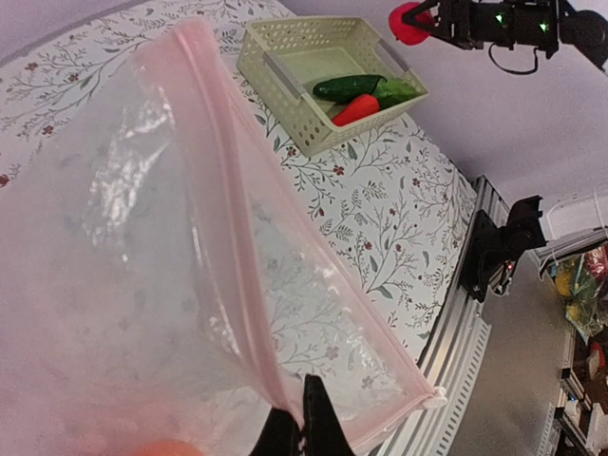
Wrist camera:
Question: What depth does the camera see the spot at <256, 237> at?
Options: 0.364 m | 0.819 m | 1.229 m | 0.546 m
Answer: 0.364 m

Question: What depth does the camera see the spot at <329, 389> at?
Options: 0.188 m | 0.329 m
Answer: 0.329 m

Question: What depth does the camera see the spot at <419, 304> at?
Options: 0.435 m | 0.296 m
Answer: 0.435 m

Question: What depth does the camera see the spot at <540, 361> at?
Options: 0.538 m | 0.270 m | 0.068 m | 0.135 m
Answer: 0.538 m

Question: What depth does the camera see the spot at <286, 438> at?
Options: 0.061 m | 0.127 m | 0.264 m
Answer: 0.061 m

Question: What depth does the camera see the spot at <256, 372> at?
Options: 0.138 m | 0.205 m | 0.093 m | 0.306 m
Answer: 0.306 m

